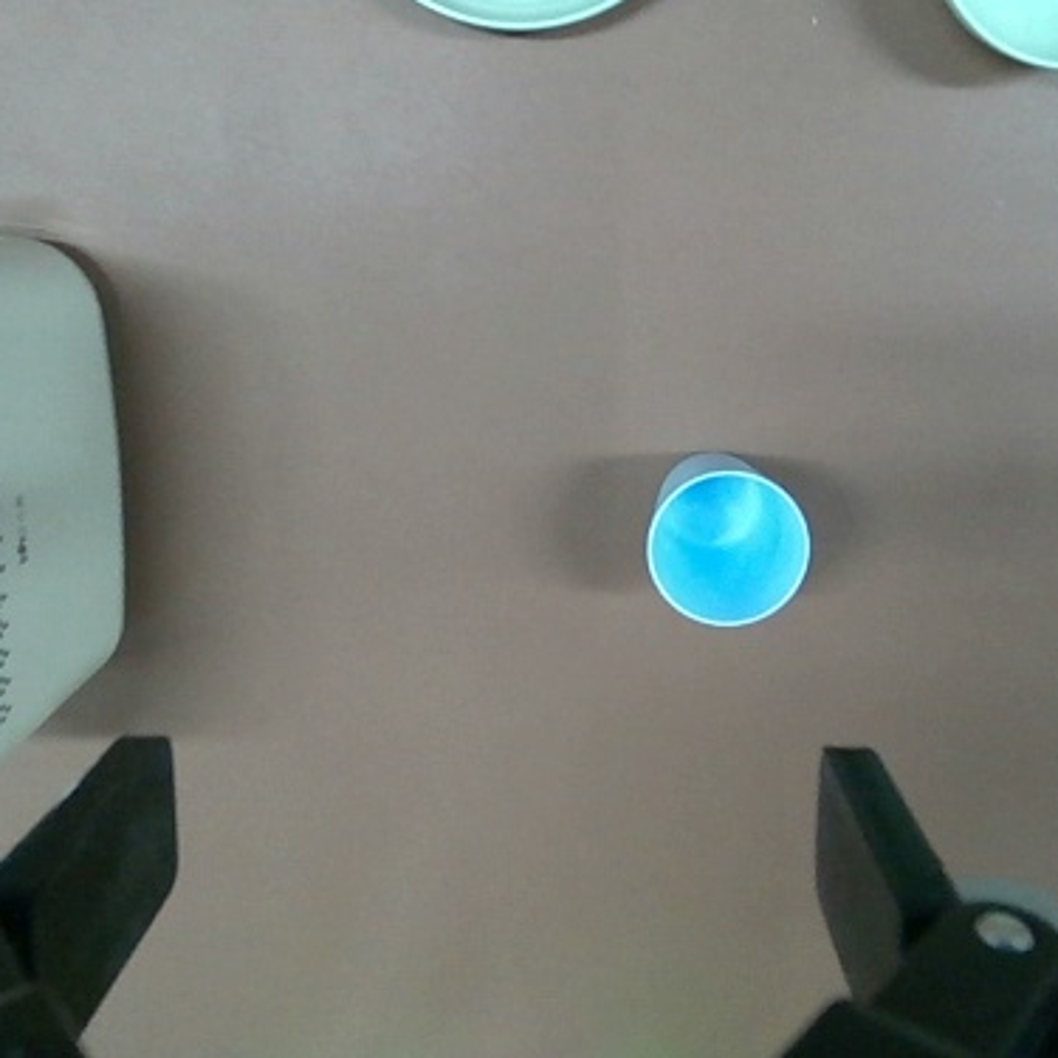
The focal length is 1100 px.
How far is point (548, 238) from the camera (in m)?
0.579
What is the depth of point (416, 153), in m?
0.574
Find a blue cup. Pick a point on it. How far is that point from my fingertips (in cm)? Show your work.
Where the fingertips would meet: at (498, 806), depth ≈ 16.4 cm
Blue cup: at (723, 537), depth ≈ 58.5 cm
Ahead = object depth - fingertip depth = 58.5 - 16.4 = 42.1 cm
Right of the fingertips ≈ 9.4 cm
Down from the fingertips ≈ 1.5 cm
Total distance = √(ahead² + right² + down²) = √(42.1² + 9.4² + 1.5²) = 43.2 cm
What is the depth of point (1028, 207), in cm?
56.8
